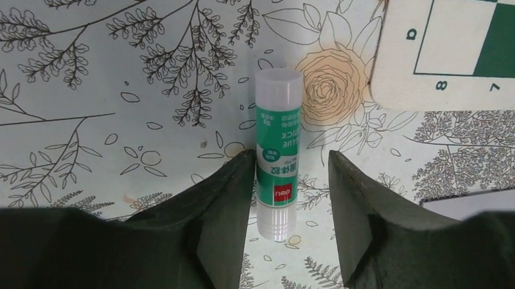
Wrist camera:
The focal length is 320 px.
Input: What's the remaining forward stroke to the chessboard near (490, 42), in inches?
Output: Roughly 2.0 inches.
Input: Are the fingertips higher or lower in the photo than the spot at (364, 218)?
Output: In the photo, the fingertips appear higher than the spot at (364, 218).
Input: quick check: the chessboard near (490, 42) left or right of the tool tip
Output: Right!
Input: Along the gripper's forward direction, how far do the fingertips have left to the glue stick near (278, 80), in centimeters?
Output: 0.7 centimeters more.
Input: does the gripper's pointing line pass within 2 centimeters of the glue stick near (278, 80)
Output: no
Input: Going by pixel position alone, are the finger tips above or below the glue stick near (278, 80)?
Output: In the picture, the finger tips are below the glue stick near (278, 80).
